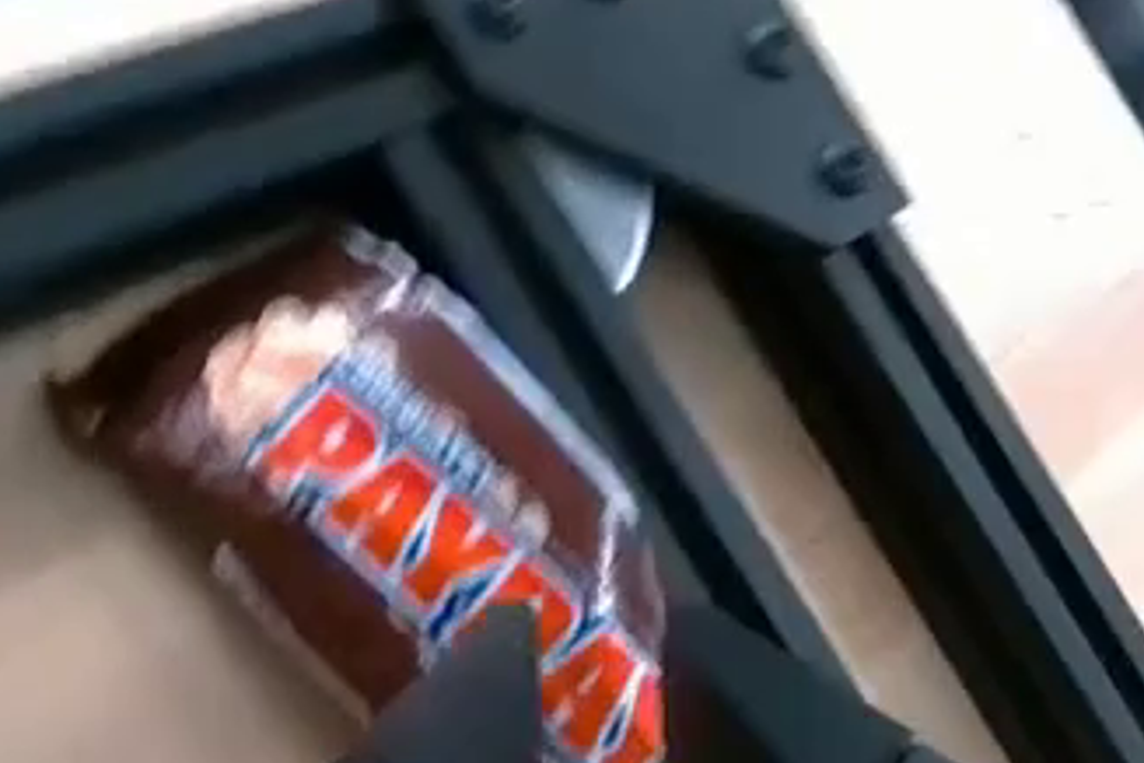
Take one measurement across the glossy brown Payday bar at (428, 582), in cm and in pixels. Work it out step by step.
Real span ~ 3.7 cm
Endpoints: (330, 671), (585, 442)
Span in the image = sqrt((585 - 330)**2 + (671 - 442)**2) = 343 px
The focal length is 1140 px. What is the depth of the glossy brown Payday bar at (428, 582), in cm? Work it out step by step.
Distance = focal length * real span / span in the image = 1140 * 3.7 / 343 = 12.3 cm
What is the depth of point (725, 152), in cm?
15.6
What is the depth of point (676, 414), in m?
0.143
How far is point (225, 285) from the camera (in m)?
0.131
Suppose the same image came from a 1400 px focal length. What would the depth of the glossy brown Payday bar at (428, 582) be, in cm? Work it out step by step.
Distance = focal length * real span / span in the image = 1400 * 3.7 / 343 = 15.1 cm
